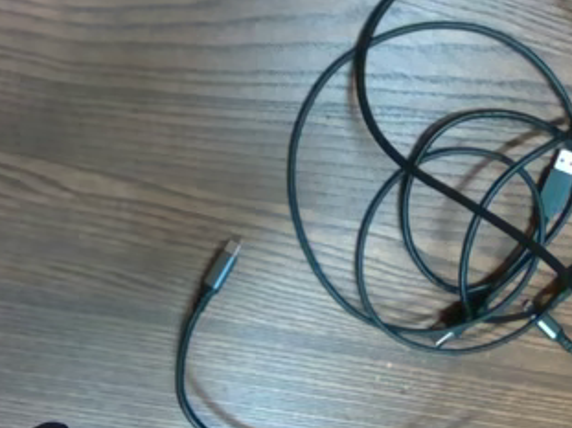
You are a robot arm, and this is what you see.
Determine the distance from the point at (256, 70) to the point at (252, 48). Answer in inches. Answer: 0.4
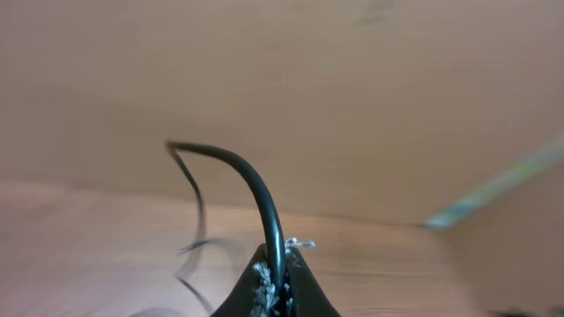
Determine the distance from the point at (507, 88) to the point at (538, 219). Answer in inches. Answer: 18.3
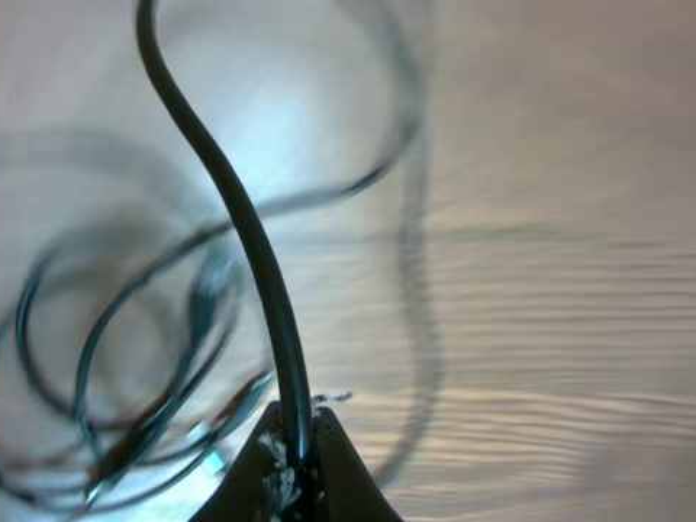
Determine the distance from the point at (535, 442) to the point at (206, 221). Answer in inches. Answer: 11.1
